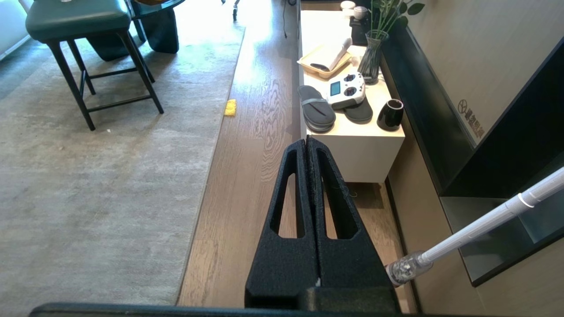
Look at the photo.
Prompt: Quick one: depth of point (x=339, y=143)?
Response: approximately 44.2 inches

Prompt: Tell me the distance between the camera and point (x=372, y=97).
Response: approximately 48.9 inches

Prompt: What's the as-the-crow-flies distance from point (x=339, y=143) to point (x=386, y=22)?
Response: approximately 23.5 inches

Prompt: Is distance camera to point (x=27, y=253) smaller than 87 inches? True or false?
Response: true

Prompt: From this vantage point, how far off is point (x=35, y=72)?
Response: approximately 79.8 inches

Prompt: Estimate the distance that separates point (x=372, y=97) and point (x=34, y=273).
Response: approximately 61.3 inches

Prompt: What's the depth to point (x=386, y=22)?
Response: approximately 49.1 inches

